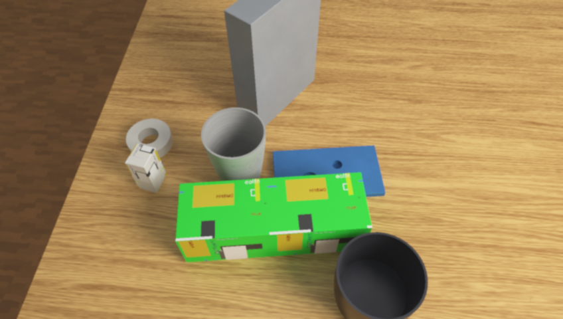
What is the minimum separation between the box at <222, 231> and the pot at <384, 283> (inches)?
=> 0.3 inches
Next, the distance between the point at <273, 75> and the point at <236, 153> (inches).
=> 5.1 inches
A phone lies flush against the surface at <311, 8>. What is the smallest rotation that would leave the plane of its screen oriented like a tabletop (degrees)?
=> 90°
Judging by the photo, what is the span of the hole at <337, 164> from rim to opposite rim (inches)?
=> 0.6 inches
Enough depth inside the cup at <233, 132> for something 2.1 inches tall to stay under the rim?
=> yep
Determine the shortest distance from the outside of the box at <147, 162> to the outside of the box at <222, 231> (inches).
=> 2.3 inches
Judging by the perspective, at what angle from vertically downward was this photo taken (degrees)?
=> 34°
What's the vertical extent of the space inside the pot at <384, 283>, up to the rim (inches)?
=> 2.8 inches
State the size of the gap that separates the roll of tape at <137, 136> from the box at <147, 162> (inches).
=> 0.7 inches
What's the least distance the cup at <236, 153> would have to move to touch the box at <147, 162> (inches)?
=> 3.0 inches
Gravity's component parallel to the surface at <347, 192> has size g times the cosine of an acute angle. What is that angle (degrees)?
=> 90°
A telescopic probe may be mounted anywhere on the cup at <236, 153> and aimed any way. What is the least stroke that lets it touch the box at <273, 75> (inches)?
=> 1.9 inches
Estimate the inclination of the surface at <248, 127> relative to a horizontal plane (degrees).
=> 84°
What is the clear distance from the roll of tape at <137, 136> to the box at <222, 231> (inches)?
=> 4.2 inches
